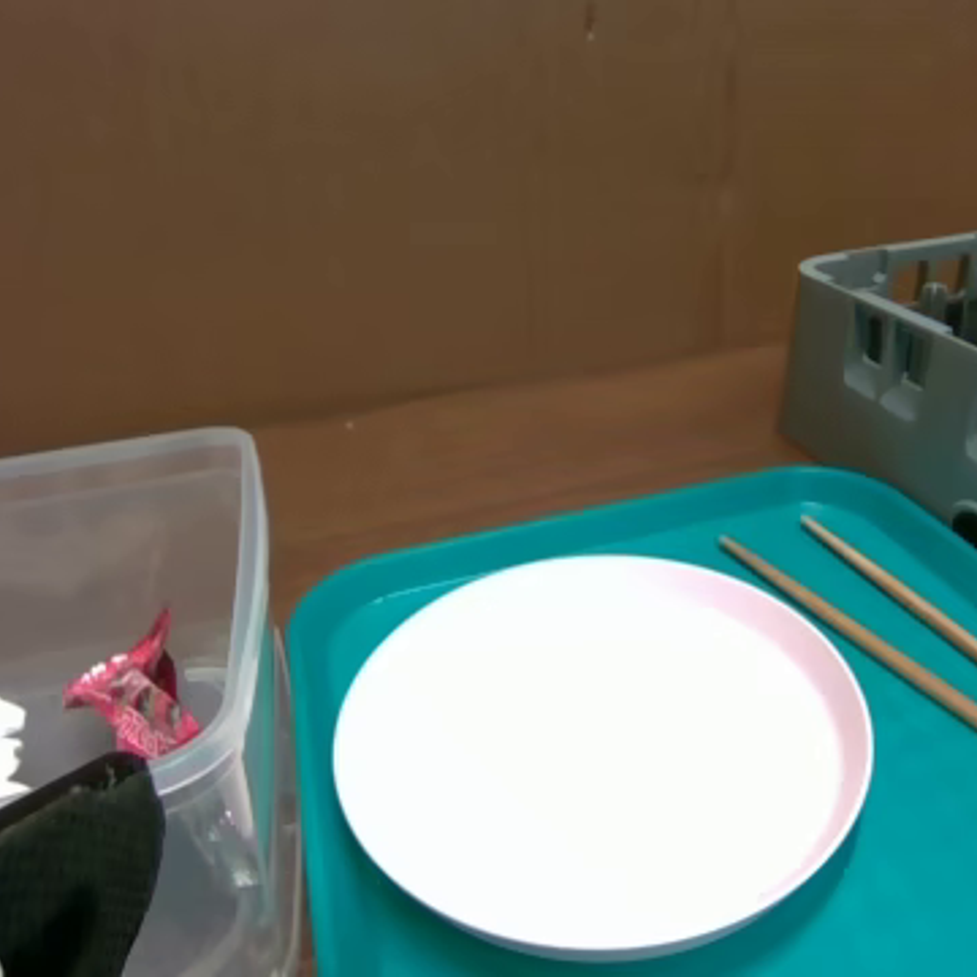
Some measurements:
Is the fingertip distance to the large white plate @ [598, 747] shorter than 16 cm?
no

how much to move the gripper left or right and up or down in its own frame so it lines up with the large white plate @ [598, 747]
0.5 cm right, 14.9 cm down

